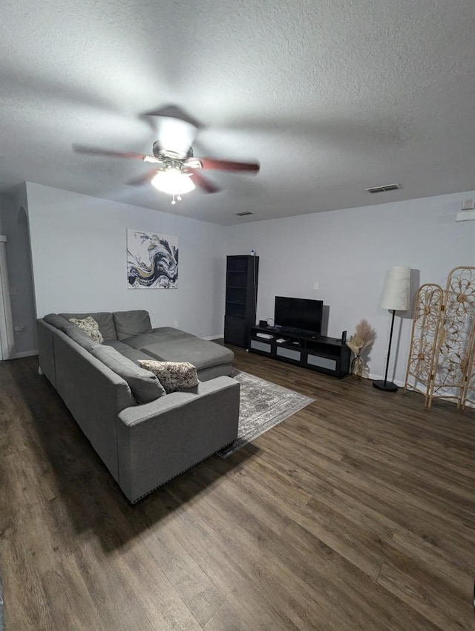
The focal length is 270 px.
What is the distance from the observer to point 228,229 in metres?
5.93

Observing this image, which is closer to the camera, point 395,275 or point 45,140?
point 45,140

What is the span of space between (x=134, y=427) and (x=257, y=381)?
235 centimetres

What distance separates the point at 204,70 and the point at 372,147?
146 cm

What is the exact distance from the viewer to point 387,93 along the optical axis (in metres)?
1.53

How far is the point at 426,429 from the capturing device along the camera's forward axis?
2.75m

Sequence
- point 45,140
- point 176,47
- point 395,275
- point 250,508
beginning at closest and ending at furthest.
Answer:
point 176,47 < point 250,508 < point 45,140 < point 395,275

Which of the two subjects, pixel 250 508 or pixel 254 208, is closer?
pixel 250 508

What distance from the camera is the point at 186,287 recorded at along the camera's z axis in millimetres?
5367

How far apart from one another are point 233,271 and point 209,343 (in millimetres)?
2279

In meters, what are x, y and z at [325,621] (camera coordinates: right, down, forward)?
(0.39, 1.36, 1.18)

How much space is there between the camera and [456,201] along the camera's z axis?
3227 mm

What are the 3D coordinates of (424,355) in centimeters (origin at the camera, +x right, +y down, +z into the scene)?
(243, 53, 348)

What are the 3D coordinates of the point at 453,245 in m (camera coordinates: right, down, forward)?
(2.67, -0.86, 3.29)

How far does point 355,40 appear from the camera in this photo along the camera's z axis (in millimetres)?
1206

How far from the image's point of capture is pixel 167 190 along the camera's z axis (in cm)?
223

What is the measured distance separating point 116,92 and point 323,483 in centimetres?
294

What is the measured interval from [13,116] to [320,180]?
2.71 metres

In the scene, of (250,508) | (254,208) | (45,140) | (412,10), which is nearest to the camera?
(412,10)

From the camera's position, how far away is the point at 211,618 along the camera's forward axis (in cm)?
118

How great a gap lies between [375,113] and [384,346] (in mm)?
3100

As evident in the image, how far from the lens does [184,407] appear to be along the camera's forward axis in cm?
185

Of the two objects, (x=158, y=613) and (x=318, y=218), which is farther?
(x=318, y=218)
